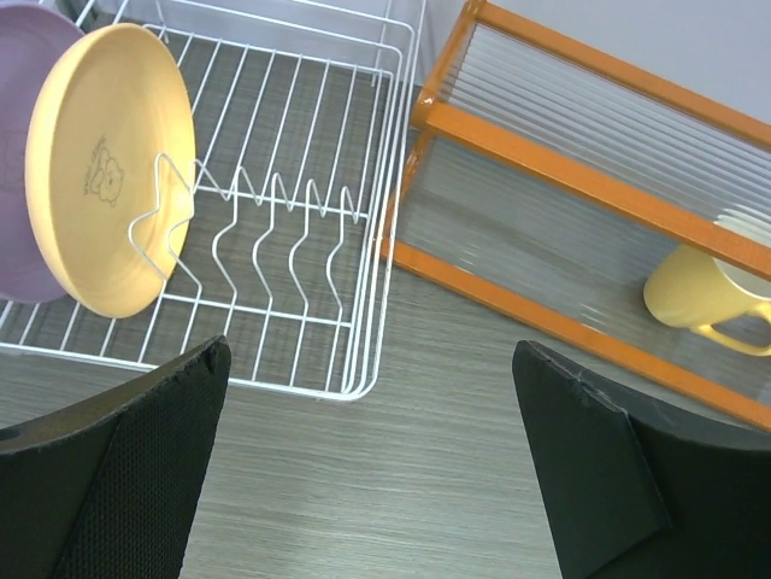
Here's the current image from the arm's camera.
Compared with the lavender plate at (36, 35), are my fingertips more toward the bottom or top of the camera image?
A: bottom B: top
A
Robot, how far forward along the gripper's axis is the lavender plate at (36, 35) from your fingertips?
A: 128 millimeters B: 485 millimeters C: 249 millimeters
C
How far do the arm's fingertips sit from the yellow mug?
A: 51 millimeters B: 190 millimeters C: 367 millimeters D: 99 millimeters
C
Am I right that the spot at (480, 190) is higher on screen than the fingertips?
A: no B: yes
B
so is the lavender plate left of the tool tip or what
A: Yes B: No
A
